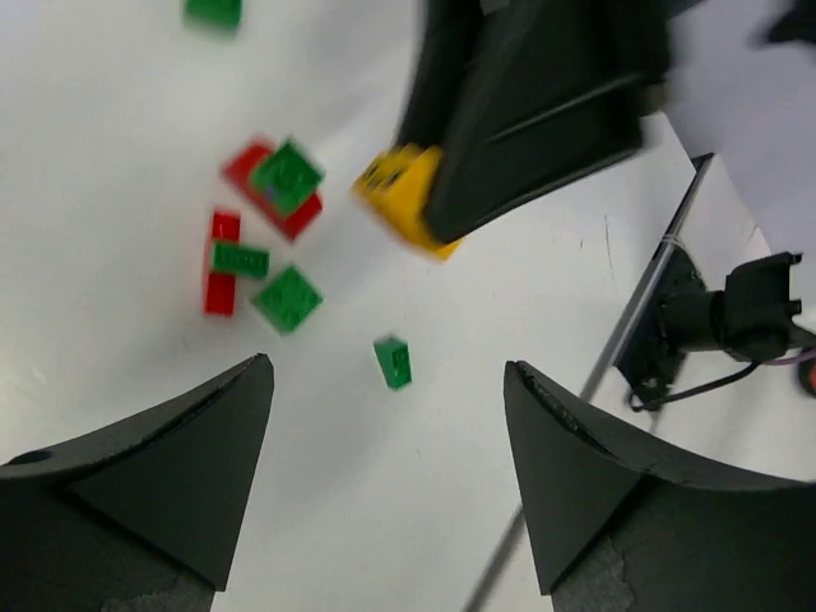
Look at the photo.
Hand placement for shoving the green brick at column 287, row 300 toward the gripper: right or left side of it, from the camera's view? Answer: Left
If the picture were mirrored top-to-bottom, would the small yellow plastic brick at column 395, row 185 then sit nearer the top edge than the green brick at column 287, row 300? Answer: No
